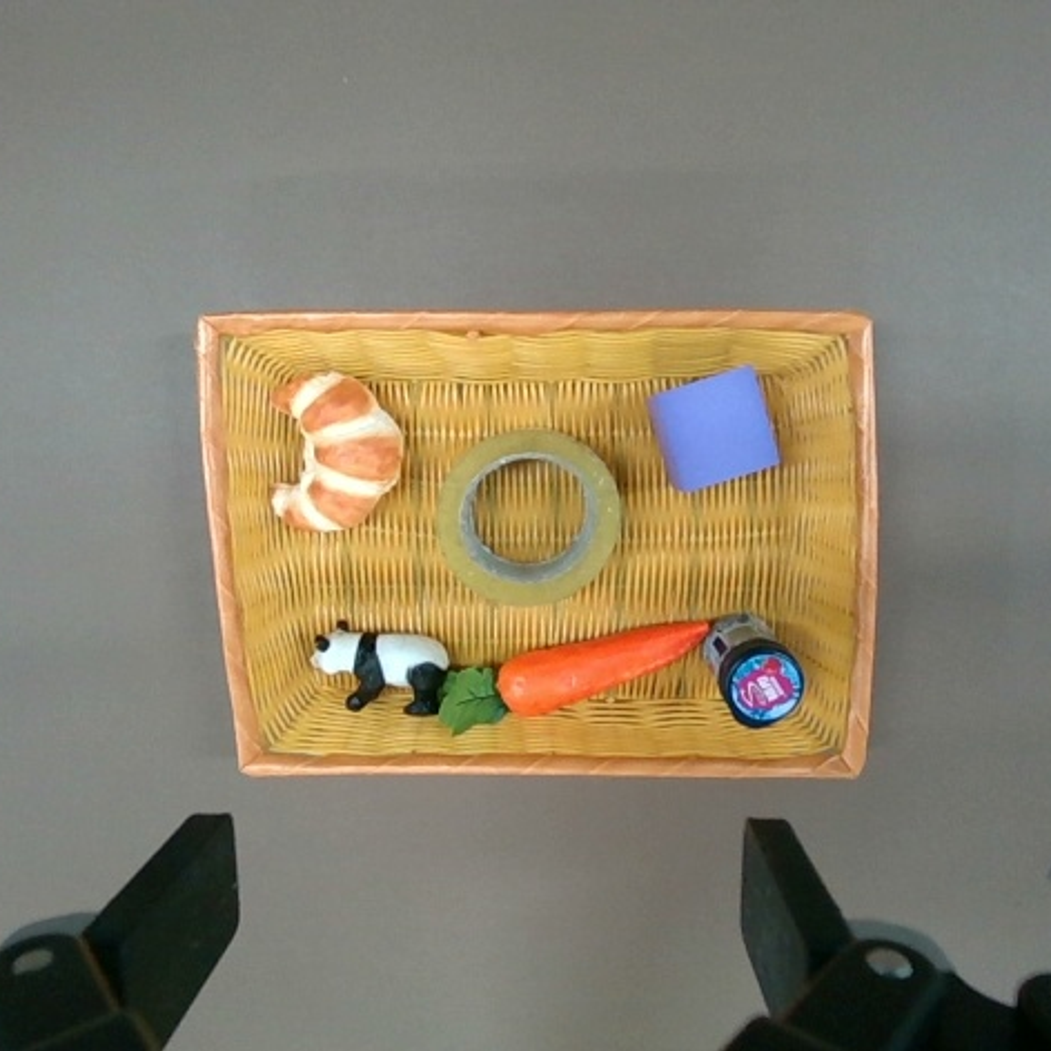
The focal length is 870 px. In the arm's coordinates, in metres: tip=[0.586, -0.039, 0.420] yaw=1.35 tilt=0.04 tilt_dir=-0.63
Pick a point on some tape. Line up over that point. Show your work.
Tape: at (504, 580)
Going straight down, the gripper lands at: (536, 568)
Gap right in the image ≈ -0.020 m
Gap up in the image ≈ -0.005 m
Image right, in the arm's axes = (cos(yaw), sin(yaw)) = (cos(1.35), sin(1.35)) = (0.219, 0.976)
Image up, in the arm's axes = (-sin(yaw), cos(yaw)) = (-0.976, 0.219)
Move = gap right × image right + gap up × image up = -0.020 × (0.219, 0.976) + (-0.005) × (-0.976, 0.219) = (0.000, -0.021) m
Target = tip + move = (0.586, -0.039) + (0.000, -0.021) = (0.586, -0.060) m
Distance to move = √(0.000² + (-0.021)²) = 0.021 m
Lined up to begin with (within 0.02 m)? 0.021 ≥ 0.02, so no
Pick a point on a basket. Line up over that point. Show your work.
Basket: at (776, 544)
Going straight down, the gripper lands at: (536, 568)
Gap right in the image ≈ 0.159 m
Gap up in the image ≈ 0.010 m
Image right, in the arm's axes = (cos(yaw), sin(yaw)) = (cos(1.35), sin(1.35)) = (0.219, 0.976)
Image up, in the arm's axes = (-sin(yaw), cos(yaw)) = (-0.976, 0.219)
Move = gap right × image right + gap up × image up = 0.159 × (0.219, 0.976) + 0.010 × (-0.976, 0.219) = (0.025, 0.157) m
Target = tip + move = (0.586, -0.039) + (0.025, 0.157) = (0.611, 0.118) m
Distance to move = √(0.025² + 0.157²) = 0.159 m
Lined up to begin with (within 0.02 m)? 0.159 ≥ 0.02, so no
